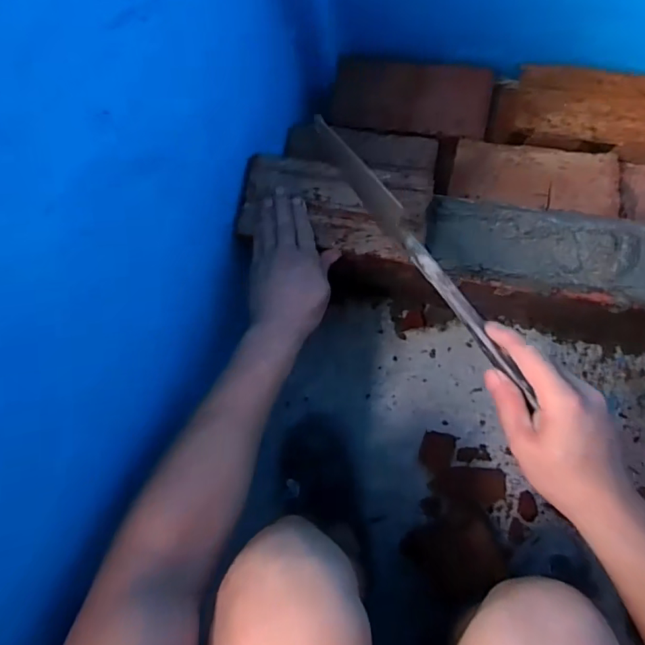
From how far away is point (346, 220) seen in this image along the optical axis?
57.5 centimetres

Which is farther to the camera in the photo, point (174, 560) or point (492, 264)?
point (492, 264)

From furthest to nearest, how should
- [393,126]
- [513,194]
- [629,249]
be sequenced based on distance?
[393,126]
[513,194]
[629,249]

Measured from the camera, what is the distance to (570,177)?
0.672m

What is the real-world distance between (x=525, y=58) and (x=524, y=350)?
56.7 cm

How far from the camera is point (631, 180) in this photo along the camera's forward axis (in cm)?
72.8

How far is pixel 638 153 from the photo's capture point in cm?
68.2

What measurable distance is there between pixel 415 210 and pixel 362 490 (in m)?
0.427

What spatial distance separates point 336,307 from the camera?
31.34 inches

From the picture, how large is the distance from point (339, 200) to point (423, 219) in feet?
0.318

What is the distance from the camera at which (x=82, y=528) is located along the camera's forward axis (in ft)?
1.249

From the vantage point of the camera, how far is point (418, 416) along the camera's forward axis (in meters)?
0.774

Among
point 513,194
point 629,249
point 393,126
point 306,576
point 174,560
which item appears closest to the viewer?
point 306,576

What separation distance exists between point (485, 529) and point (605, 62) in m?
0.676

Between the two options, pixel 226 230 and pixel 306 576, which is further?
pixel 226 230

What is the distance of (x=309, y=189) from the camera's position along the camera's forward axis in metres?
0.577

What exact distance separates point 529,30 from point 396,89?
204 millimetres

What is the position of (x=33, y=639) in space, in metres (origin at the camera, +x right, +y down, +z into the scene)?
(-0.195, 0.214, 0.342)

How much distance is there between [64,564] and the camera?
0.366 m

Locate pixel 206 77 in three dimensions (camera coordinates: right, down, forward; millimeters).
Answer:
(-108, -226, 469)

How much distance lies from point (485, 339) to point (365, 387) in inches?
15.21

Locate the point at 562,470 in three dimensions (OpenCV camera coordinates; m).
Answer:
(0.171, 0.106, 0.361)
